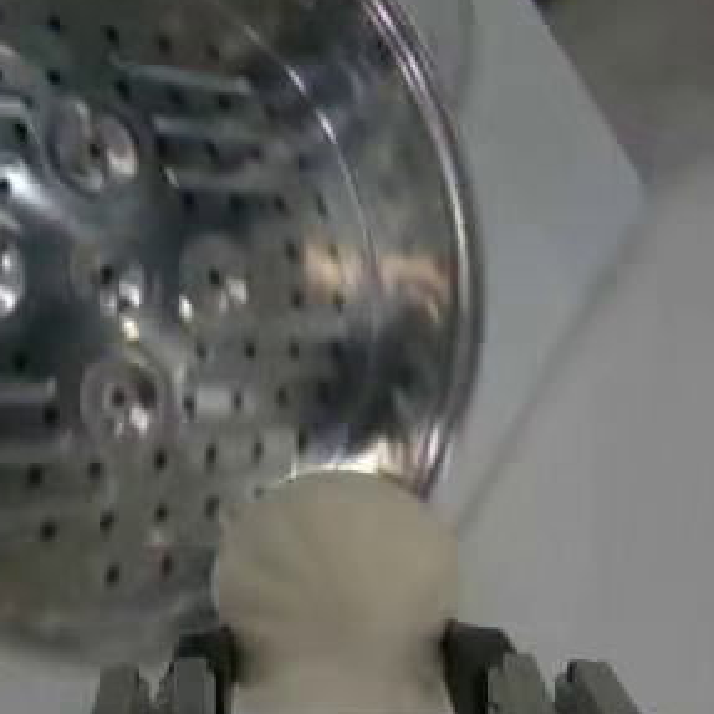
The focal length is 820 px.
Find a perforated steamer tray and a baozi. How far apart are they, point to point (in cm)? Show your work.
Perforated steamer tray: pixel (38, 284), depth ≈ 33.2 cm
Baozi: pixel (332, 583), depth ≈ 22.6 cm
Offset in the image plane ≈ 15.6 cm
Depth offset = 33.2 - 22.6 = 10.6 cm
Straight-line distance = √(offset in the image plane² + depth offset²) = √(15.6² + 10.6²) = 18.9 cm
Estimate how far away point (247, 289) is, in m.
0.39
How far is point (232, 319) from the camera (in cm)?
38.2
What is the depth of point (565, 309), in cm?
72.1
